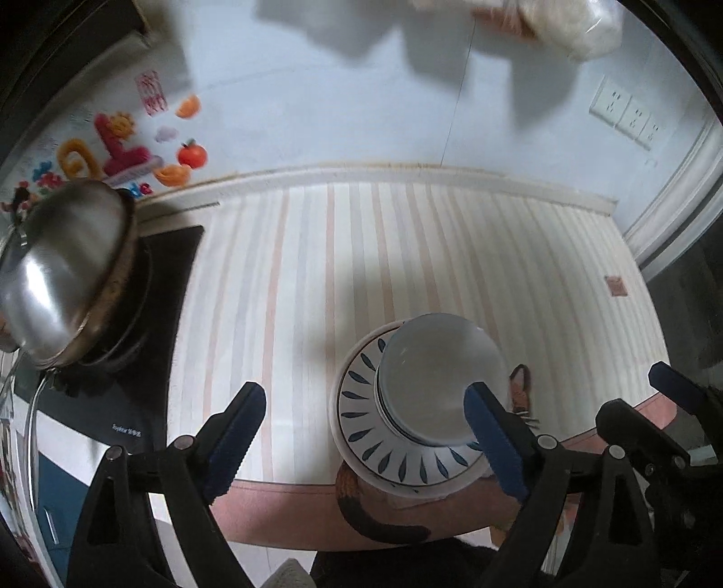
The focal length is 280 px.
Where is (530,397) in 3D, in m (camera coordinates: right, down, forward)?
(0.226, 0.123, 0.312)

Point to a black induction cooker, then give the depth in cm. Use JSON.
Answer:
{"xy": [154, 291], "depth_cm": 36.5}

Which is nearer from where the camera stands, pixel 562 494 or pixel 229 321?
pixel 562 494

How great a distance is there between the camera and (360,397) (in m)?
0.273

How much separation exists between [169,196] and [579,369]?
2.614 feet

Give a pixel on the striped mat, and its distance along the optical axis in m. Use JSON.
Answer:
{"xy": [407, 253], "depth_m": 0.405}

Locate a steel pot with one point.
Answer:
(63, 267)

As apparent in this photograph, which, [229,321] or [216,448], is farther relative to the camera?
[229,321]

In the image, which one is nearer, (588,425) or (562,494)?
(562,494)

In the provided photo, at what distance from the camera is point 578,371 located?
12.87 inches

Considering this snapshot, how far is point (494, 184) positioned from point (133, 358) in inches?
28.02

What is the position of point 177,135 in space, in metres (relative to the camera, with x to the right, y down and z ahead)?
(-0.312, -0.286, 0.321)

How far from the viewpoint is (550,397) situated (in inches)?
12.23

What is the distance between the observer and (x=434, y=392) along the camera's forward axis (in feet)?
0.666

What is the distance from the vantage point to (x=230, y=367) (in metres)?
0.324

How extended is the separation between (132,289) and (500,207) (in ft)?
2.080

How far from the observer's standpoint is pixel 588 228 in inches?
18.40

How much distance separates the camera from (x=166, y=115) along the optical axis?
0.914 feet

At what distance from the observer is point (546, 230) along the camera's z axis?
0.447 m

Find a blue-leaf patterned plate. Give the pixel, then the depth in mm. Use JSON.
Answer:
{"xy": [362, 421], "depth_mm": 264}

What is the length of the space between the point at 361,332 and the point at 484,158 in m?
0.389
